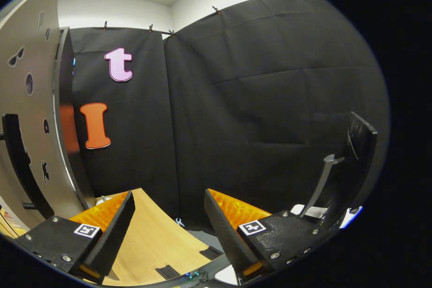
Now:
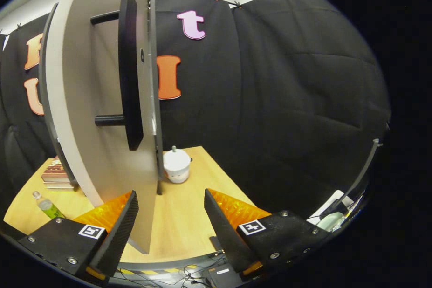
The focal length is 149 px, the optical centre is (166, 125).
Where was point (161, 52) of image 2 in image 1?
[87, 100]
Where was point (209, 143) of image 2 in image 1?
[148, 185]
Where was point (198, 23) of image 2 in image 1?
[126, 62]
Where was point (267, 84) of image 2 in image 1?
[197, 119]
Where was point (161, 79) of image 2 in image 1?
[89, 129]
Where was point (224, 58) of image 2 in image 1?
[153, 98]
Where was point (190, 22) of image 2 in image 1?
[117, 62]
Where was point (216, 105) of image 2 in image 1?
[149, 147]
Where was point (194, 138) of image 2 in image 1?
[132, 182]
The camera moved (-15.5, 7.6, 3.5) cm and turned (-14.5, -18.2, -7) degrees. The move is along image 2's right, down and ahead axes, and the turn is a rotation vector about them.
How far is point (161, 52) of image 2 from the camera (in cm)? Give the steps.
Match in image 1: (87, 100)
Lens distortion: too large to triangulate
Depth by eye ≈ 86.1 cm
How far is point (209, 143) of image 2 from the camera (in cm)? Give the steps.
Match in image 1: (148, 185)
Lens distortion: too large to triangulate
Depth by eye ≈ 111.2 cm
